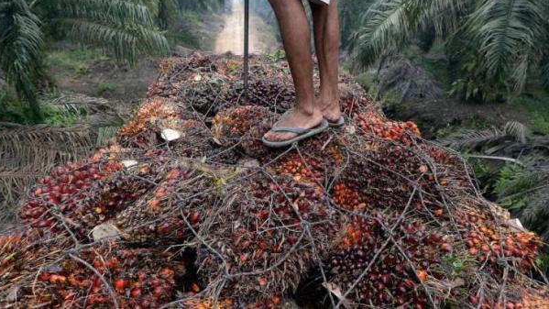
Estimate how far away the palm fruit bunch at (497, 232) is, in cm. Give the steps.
Endpoints: (455, 215), (534, 263)
Physical span ~ 33.1 cm
Span in pixels = sqrt((534 - 455)**2 + (263 - 215)**2) = 92 px
Focal length ~ 440 px
Depth = focal length * physical span / span in pixels = 440 * 33.1 / 92 = 158.3 cm
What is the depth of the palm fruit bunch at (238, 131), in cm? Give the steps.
Endpoints: (211, 122), (272, 122)
Physical span ~ 29.3 cm
Span in pixels = 272 - 211 = 61 px
Depth = focal length * physical span / span in pixels = 440 * 29.3 / 61 = 211.3 cm
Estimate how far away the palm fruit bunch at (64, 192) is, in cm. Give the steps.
Endpoints: (23, 220), (117, 148)
Physical span ~ 40.3 cm
Span in pixels = sqrt((117 - 23)**2 + (220 - 148)**2) = 118 px
Depth = focal length * physical span / span in pixels = 440 * 40.3 / 118 = 150.3 cm
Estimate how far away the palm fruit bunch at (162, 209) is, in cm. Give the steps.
Endpoints: (125, 240), (202, 172)
Physical span ~ 32.5 cm
Span in pixels = sqrt((202 - 125)**2 + (240 - 172)**2) = 103 px
Depth = focal length * physical span / span in pixels = 440 * 32.5 / 103 = 138.8 cm
